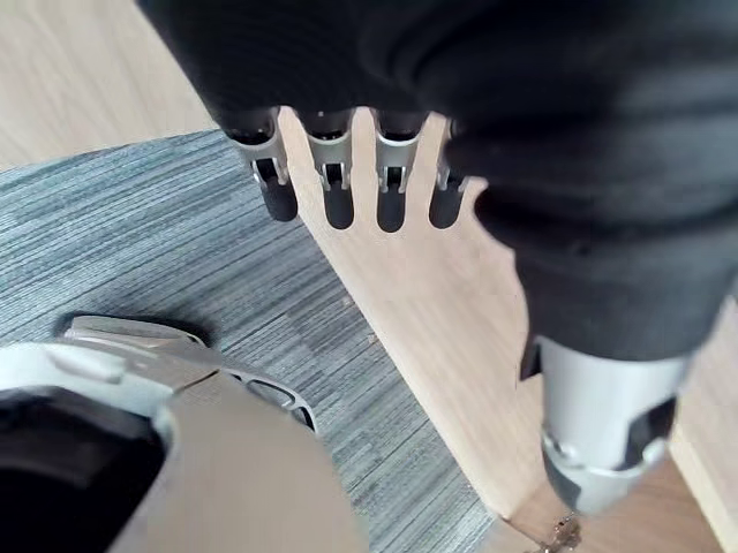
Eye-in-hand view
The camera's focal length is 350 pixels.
**What's the depth of the point at (487,153) in this frame? (Unit: centimeters)**
Roughly 5.4 cm.

**Is the point at (225,501) nearer the camera than the point at (102,184), or is it the reverse?**
The point at (225,501).

**Hey, which is nearer the camera, the point at (716,361) or the point at (23,211)?**
The point at (716,361).

**How far from the point at (23,211) is the point at (225,501)? (Unit: centimeters)**
Roughly 64.1 cm.

**Looking at this photo, what's the depth of the point at (498,381)? (Unit: centimeters)**
Roughly 63.5 cm.

